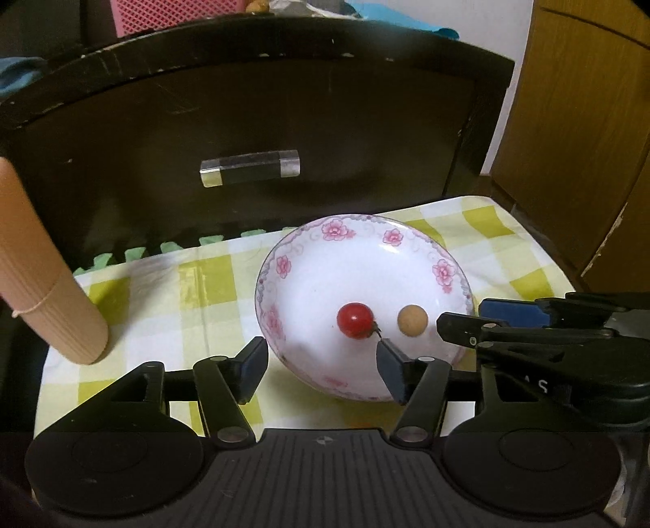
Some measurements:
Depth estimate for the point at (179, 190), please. 26.4 centimetres.
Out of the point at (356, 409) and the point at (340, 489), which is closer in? The point at (340, 489).
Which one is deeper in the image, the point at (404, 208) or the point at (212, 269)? The point at (404, 208).
